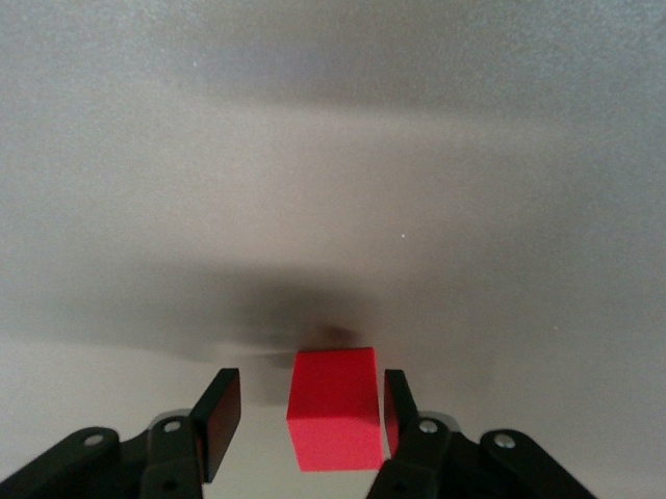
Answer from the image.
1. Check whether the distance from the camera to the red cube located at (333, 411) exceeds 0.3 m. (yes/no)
No
